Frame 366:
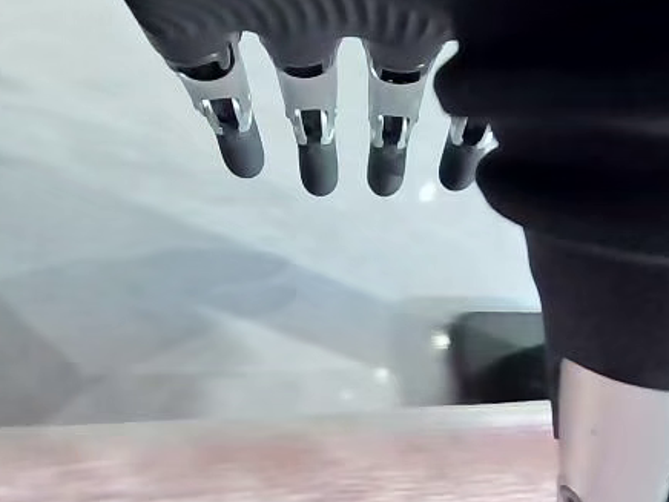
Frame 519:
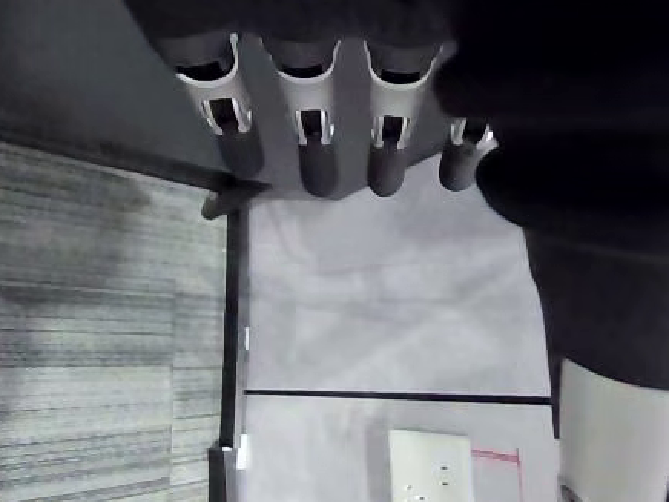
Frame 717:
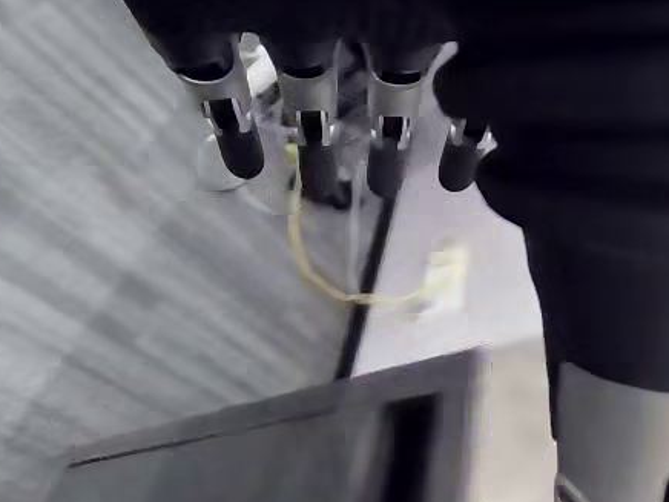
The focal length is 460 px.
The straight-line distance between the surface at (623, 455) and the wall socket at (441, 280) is 81.5 centimeters.
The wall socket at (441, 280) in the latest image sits 87.0 centimeters from the camera.
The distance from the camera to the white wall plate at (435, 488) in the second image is 39.6 centimeters.
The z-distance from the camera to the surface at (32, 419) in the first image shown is 14.1 centimeters.
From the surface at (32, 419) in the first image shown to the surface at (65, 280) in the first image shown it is 4.0 centimeters.
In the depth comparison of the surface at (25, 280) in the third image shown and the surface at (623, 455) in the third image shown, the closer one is the surface at (623, 455) in the third image shown.
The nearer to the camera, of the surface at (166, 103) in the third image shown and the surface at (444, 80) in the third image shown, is the surface at (444, 80) in the third image shown.
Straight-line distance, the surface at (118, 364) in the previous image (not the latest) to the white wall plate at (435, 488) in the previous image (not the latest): 42.9 centimeters.
